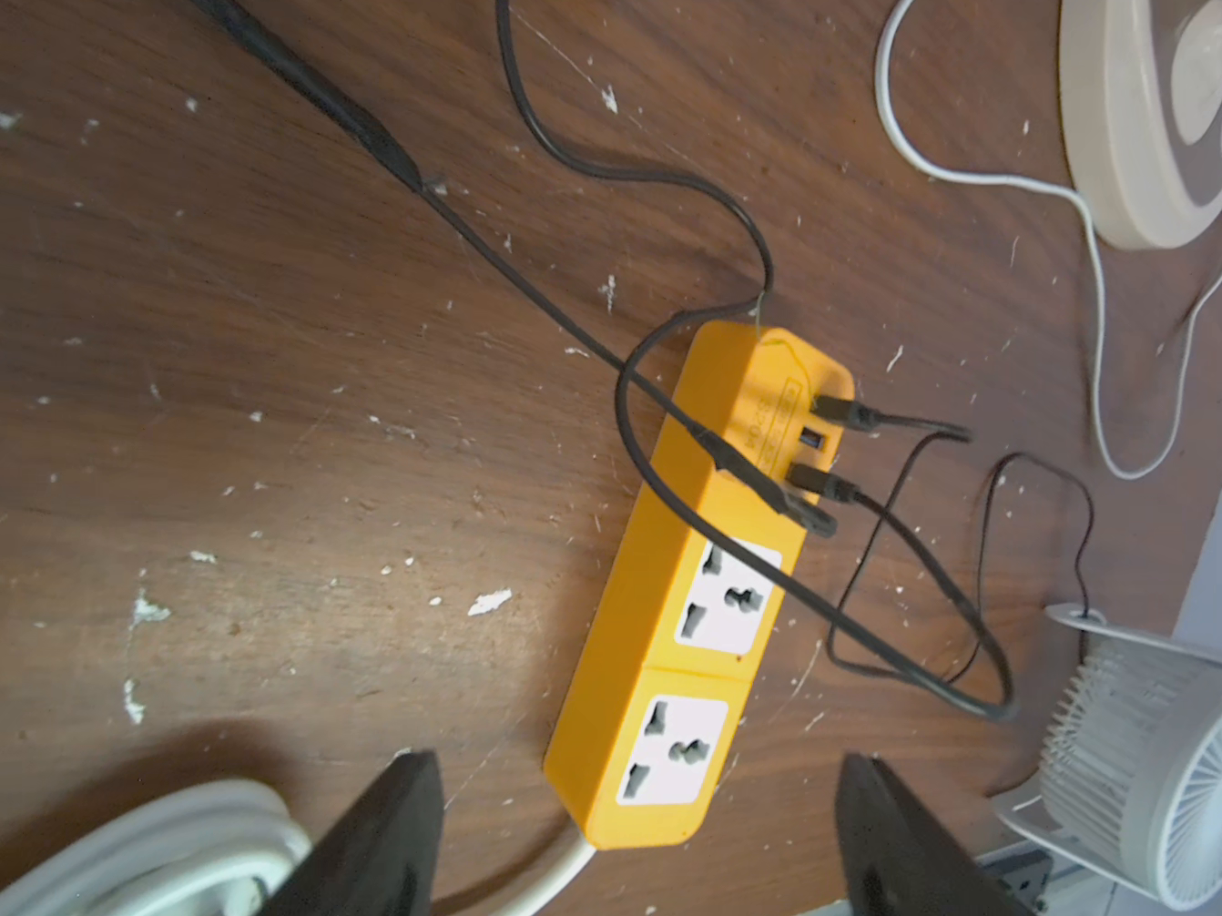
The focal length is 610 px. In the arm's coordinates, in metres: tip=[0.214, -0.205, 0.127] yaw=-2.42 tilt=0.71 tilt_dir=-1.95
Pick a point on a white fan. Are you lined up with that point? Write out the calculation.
White fan: pixel (1146, 796)
Where the gripper would land if lowered vertically: (415, 548)
Gap right in the image ≈ 0.316 m
Gap up in the image ≈ -0.163 m
Image right, in the arm's axes = (cos(yaw), sin(yaw)) = (cos(-2.42), sin(-2.42)) = (-0.751, -0.661)
Image up, in the arm's axes = (-sin(yaw), cos(yaw)) = (0.661, -0.751)
Move = gap right · image right + gap up · image up = 0.316 · (-0.751, -0.661) + (-0.163) · (0.661, -0.751) = (-0.345, -0.086) m
Target = tip + move = (0.214, -0.205) + (-0.345, -0.086) = (-0.131, -0.291) m
Distance to move = √((-0.345)² + (-0.086)²) = 0.356 m
Lined up (within 0.02 m)? 0.356 ≥ 0.02, so no
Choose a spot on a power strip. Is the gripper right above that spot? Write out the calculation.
Power strip: pixel (648, 720)
Where the gripper would land if lowered vertically: (415, 548)
Gap right in the image ≈ 0.056 m
Gap up in the image ≈ -0.053 m
Image right, in the arm's axes = (cos(yaw), sin(yaw)) = (cos(-2.42), sin(-2.42)) = (-0.751, -0.661)
Image up, in the arm's axes = (-sin(yaw), cos(yaw)) = (0.661, -0.751)
Move = gap right · image right + gap up · image up = 0.056 · (-0.751, -0.661) + (-0.053) · (0.661, -0.751) = (-0.077, 0.003) m
Target = tip + move = (0.214, -0.205) + (-0.077, 0.003) = (0.137, -0.202) m
Distance to move = √((-0.077)² + 0.003²) = 0.077 m
Lined up (within 0.02 m)? 0.077 ≥ 0.02, so no
